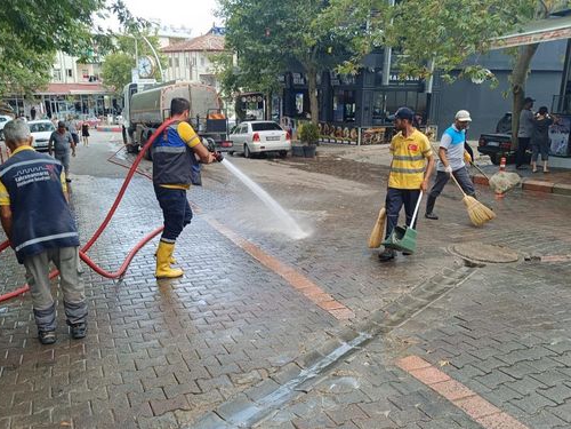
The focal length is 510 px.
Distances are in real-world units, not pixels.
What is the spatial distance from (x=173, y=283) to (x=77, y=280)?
4.50 ft

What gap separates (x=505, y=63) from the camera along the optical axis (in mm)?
24729

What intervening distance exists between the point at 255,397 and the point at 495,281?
125 inches

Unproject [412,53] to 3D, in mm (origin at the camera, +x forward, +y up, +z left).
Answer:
(13405, 4199, -3320)

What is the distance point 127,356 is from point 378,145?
20.5 meters

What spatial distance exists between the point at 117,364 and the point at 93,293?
5.35 ft

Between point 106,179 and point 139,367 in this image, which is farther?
point 106,179

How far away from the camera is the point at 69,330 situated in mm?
4351

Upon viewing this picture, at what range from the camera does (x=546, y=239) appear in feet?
23.3

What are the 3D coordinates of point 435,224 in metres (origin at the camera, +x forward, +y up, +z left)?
(8.11, -0.16, -2.37)

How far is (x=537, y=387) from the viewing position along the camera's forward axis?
3.41m

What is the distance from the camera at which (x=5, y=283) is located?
18.5 ft

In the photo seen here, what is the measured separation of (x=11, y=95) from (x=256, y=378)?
55.5 metres

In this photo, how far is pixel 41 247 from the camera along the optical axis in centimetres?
392

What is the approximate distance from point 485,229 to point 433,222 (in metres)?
0.81

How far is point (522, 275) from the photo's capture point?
18.3 feet

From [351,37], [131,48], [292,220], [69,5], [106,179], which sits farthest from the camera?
[131,48]

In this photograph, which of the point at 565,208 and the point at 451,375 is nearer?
the point at 451,375

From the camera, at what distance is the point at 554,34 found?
1018 cm

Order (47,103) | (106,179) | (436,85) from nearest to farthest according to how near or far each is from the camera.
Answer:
(106,179) → (436,85) → (47,103)

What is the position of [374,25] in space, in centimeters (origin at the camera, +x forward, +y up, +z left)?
(1483, 544, -255)

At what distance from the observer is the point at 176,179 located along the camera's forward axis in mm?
5156

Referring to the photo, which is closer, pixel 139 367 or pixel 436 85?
pixel 139 367
